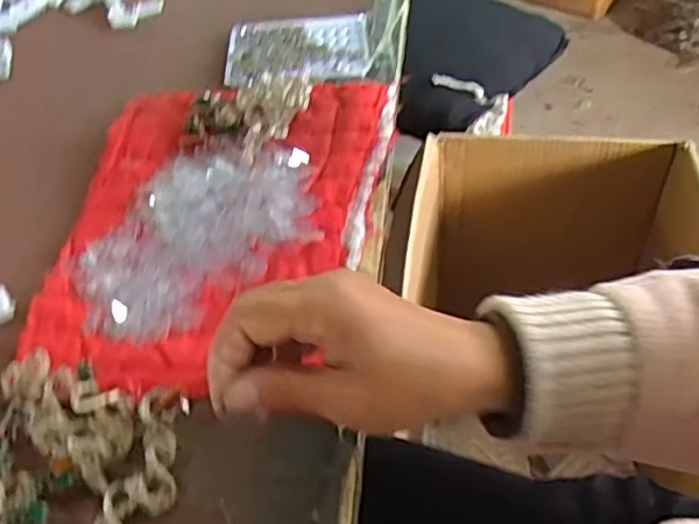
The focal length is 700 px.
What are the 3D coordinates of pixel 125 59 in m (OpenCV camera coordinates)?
(-0.222, -0.200, 0.687)

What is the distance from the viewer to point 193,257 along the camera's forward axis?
18.72 inches

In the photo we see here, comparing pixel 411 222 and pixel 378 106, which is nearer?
pixel 378 106

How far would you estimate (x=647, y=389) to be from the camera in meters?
0.323

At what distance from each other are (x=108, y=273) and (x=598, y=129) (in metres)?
1.489

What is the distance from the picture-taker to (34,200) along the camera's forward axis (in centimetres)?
54.9

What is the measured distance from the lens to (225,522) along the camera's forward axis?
1.197 feet

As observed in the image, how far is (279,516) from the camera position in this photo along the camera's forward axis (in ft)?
1.196

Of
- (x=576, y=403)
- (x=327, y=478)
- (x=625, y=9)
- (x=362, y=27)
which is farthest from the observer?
(x=625, y=9)

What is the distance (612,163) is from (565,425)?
631mm

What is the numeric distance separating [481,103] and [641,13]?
4.380 ft

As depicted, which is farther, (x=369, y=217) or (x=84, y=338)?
(x=369, y=217)

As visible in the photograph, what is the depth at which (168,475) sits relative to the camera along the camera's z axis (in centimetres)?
37.5

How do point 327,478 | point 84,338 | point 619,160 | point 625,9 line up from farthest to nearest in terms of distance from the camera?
point 625,9, point 619,160, point 84,338, point 327,478

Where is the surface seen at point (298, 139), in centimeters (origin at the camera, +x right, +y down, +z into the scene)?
(-4.1, -9.9, 55.7)

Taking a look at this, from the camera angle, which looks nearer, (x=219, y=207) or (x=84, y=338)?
(x=84, y=338)

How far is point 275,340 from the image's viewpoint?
0.302m

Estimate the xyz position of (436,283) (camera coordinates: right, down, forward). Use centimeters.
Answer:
(12.5, 3.1, 100.5)

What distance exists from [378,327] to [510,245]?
0.712m

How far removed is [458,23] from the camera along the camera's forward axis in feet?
3.999

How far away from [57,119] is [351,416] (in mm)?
451

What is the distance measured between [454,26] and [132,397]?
1.009 meters

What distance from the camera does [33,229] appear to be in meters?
0.527
